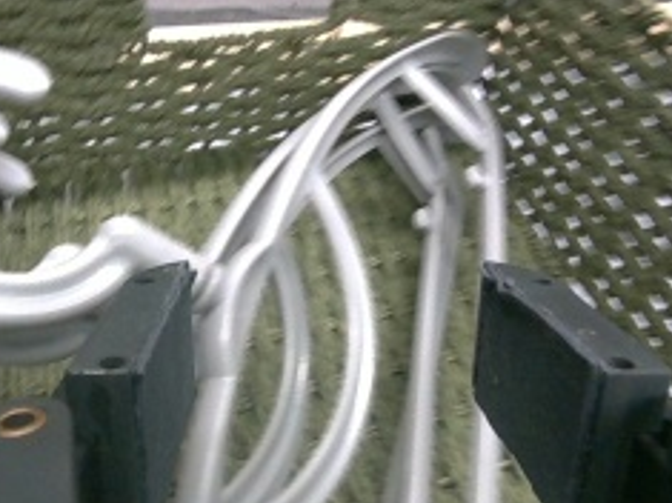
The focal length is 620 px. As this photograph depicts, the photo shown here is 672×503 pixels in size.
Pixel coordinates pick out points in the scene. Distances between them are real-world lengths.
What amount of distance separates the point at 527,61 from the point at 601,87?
49 millimetres

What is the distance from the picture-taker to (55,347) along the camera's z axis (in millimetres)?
122

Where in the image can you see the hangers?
[281, 352]

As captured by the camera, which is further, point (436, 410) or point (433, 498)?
point (436, 410)

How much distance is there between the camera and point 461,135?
27.5 centimetres

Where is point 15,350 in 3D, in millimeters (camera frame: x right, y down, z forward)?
(-62, 19, 115)

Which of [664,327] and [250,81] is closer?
[664,327]

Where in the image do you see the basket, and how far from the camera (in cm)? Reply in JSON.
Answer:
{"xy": [667, 192], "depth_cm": 23.5}

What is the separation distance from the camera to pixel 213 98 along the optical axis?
285 millimetres

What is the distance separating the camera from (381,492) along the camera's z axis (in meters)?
0.223

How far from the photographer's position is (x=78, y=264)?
10.9 centimetres

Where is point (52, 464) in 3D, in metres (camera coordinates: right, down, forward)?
(-0.028, 0.021, 0.058)

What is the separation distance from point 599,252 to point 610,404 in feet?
0.695

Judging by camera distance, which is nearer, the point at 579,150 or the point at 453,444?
the point at 453,444

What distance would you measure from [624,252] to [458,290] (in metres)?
0.068

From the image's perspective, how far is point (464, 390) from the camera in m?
0.255

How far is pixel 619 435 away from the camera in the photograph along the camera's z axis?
7.5 centimetres

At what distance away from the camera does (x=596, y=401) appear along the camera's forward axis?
0.074 metres

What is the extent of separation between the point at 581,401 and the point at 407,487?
15.7 cm
